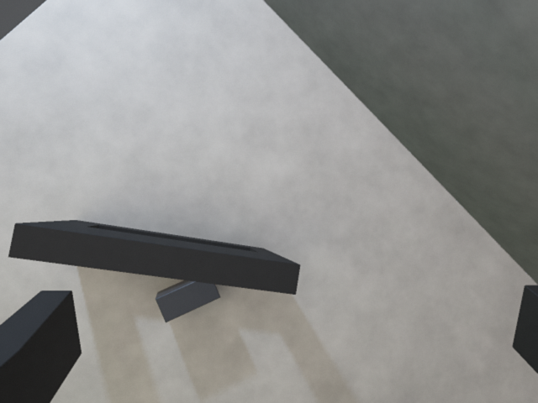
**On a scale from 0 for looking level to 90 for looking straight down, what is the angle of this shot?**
about 79°

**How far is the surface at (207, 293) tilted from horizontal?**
about 0°

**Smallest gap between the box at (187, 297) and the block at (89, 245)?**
about 0.9 centimeters

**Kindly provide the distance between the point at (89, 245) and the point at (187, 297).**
about 15.6 centimeters

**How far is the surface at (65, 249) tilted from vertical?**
about 90°

